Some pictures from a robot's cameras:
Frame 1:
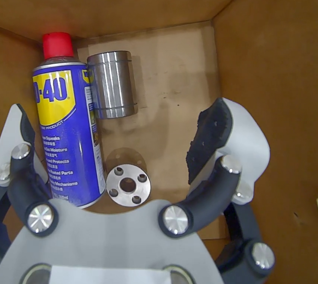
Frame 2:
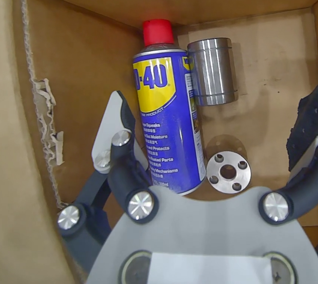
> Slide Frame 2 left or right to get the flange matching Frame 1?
left
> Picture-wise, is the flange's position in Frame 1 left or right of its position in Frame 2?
left
